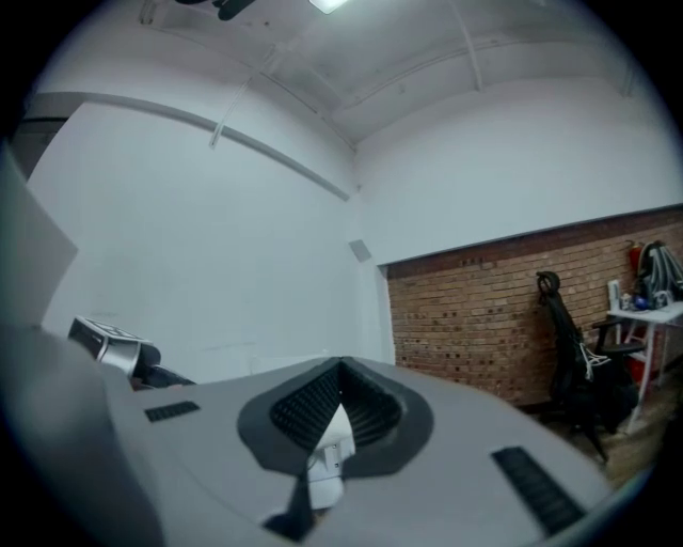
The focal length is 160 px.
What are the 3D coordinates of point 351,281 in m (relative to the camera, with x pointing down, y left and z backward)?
(0.055, -0.085, -1.467)

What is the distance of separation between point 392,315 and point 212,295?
4.837 ft

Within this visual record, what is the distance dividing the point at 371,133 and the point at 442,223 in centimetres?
159.0

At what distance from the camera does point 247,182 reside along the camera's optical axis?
0.833 m

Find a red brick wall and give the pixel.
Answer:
(480, 321)

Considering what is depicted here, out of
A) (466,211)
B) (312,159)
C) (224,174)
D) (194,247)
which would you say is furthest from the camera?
(312,159)

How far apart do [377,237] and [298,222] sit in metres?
0.797

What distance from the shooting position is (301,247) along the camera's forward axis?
3.588 ft

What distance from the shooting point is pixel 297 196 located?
1131 millimetres

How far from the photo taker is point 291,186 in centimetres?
110.4

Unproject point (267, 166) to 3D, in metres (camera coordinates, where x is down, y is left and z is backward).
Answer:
(-0.774, 0.530, -0.953)

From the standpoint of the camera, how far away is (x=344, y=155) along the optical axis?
1.660 m

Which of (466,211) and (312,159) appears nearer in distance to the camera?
(466,211)

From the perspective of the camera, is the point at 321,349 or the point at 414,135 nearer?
the point at 321,349

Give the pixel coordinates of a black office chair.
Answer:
(571, 368)

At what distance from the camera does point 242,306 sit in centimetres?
73.9

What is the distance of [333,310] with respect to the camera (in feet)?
4.024

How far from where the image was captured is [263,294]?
83.4 cm

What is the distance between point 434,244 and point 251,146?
156.0 cm

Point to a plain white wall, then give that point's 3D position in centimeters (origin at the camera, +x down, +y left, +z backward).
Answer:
(212, 236), at (-19.4, 64.6, -66.7)
